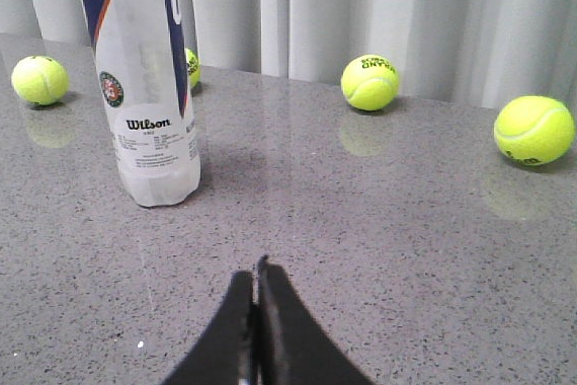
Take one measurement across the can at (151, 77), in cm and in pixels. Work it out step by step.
True span: about 7.0 cm
Opposite edges: (99, 84), (186, 73)
Span in pixels = sqrt((186 - 99)^2 + (84 - 73)^2) = 88 px
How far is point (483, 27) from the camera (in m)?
0.621
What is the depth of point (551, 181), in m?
0.475
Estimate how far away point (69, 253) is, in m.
0.405
